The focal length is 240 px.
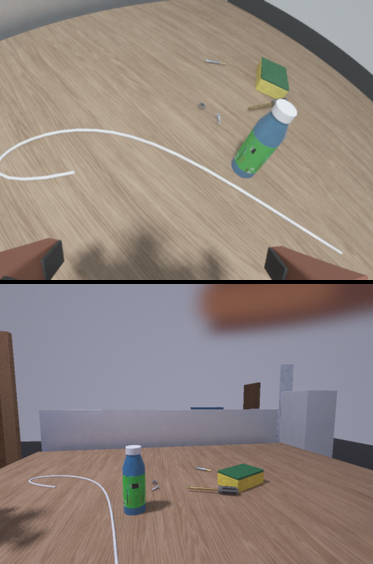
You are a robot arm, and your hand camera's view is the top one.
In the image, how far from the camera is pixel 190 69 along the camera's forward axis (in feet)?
1.698

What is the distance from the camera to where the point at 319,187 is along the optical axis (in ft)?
1.300

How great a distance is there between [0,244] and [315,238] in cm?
43.5

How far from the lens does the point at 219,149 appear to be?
391 mm

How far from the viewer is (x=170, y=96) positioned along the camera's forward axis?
441mm

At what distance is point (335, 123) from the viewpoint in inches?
21.89

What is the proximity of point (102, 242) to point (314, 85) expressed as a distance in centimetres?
68.5

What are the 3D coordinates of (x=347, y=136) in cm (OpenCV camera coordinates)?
(41.4, -0.7, 53.5)

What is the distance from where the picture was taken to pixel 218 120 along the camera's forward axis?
423mm

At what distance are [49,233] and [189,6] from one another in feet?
2.745

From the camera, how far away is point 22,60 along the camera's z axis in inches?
16.07

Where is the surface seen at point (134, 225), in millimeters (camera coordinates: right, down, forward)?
(-61, 103, 276)

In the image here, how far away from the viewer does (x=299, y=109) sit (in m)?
0.538

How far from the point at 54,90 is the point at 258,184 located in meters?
0.376

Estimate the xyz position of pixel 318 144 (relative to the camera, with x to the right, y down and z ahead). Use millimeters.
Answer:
(284, 9, 476)

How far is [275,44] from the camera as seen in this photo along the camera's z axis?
775 millimetres

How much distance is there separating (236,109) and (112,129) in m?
0.240
